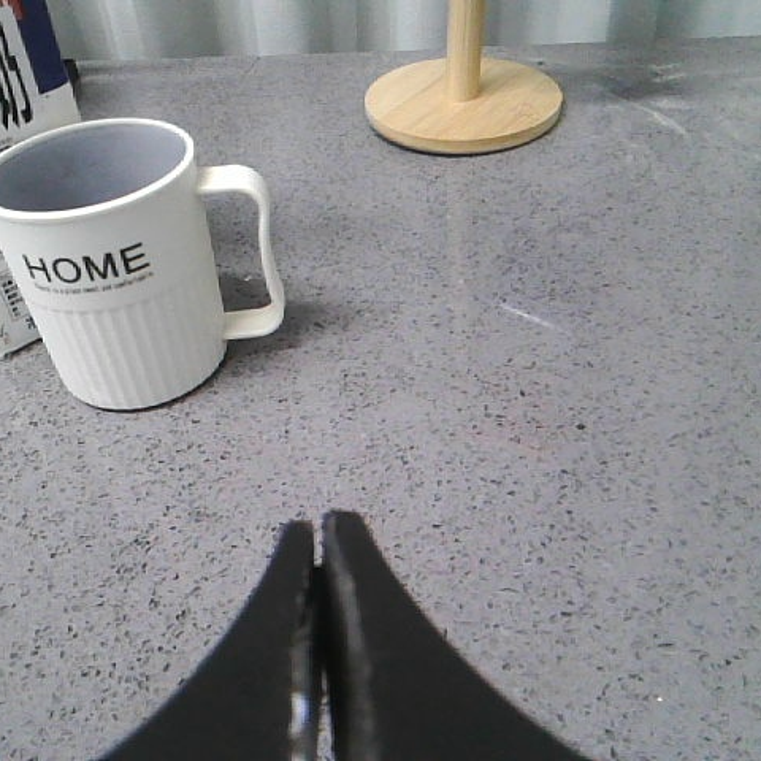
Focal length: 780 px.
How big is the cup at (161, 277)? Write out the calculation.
Physical span ≈ 11.7 cm
Endpoints: (88, 123), (208, 377)
Apparent span = sqrt((208 - 88)^2 + (377 - 123)^2) = 281 px
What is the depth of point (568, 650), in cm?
23.2
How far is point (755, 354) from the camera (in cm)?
32.1
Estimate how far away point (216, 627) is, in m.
0.25
